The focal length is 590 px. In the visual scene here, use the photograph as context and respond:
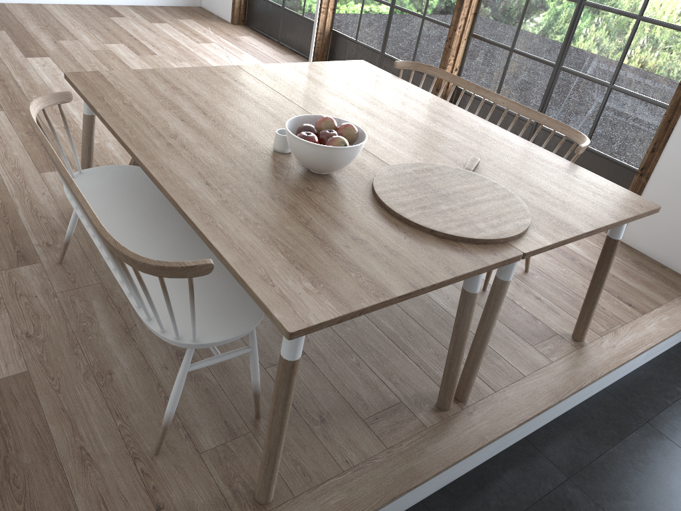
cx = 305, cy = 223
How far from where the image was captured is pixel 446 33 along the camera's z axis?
4840 mm

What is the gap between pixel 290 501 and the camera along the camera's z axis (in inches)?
74.3

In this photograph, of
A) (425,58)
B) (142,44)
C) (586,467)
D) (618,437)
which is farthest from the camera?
(142,44)

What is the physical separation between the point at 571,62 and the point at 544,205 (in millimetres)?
2171

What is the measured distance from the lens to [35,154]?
3.67 metres

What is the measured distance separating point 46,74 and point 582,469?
15.5 feet

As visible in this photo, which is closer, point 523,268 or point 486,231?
point 486,231

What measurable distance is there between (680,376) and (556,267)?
2.66 ft

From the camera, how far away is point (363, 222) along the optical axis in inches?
78.1

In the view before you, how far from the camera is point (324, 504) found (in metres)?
1.90

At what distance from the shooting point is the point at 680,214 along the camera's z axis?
3.47m

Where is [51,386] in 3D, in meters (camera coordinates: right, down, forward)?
(-0.93, 0.59, 2.14)

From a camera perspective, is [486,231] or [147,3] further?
[147,3]

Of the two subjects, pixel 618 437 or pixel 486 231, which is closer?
pixel 486 231

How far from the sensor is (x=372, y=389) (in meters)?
2.36

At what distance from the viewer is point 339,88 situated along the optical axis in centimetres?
323

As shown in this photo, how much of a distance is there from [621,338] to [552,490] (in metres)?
1.00

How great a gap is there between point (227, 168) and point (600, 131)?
288 cm

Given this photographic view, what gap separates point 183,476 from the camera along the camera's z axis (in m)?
1.91

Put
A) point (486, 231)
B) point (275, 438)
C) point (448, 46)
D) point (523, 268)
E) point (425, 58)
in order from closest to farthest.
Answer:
point (275, 438), point (486, 231), point (523, 268), point (448, 46), point (425, 58)

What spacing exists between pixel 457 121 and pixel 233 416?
6.06 ft

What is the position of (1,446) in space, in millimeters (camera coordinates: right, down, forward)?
(-988, 723, 1909)

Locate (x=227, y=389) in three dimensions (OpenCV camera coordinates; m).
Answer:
(-0.30, 0.63, 2.25)
